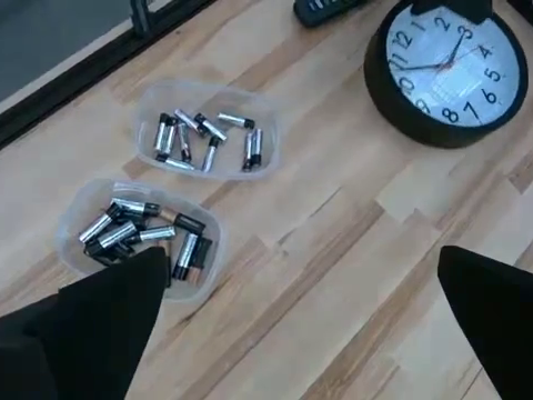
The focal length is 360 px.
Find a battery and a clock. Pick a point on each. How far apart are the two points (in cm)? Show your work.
Battery: at (113, 211), depth ≈ 38.7 cm
Clock: at (444, 62), depth ≈ 47.6 cm
Offset across the image ≈ 44.6 cm
Depth offset = 47.6 − 38.7 = 8.9 cm
Distance = √(offset across the image² + depth offset²) = √(44.6² + 8.9²) = 45.5 cm
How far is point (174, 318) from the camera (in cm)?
38.3
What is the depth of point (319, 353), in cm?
40.0
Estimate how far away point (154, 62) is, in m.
0.466
